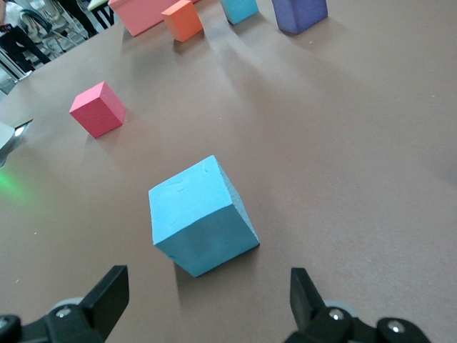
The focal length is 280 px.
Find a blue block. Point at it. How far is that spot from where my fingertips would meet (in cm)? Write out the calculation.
Where the fingertips would meet: at (212, 273), depth ≈ 16.4 cm
Blue block: at (202, 226), depth ≈ 19.1 cm
Ahead = object depth - fingertip depth = 19.1 - 16.4 = 2.7 cm
Right of the fingertips ≈ -0.9 cm
Down from the fingertips ≈ -2.2 cm
Distance = √(ahead² + right² + down²) = √(2.7² + (-0.9)² + (-2.2)²) = 3.6 cm
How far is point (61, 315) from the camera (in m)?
0.10
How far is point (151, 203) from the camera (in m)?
0.22
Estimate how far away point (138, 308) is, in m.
0.23
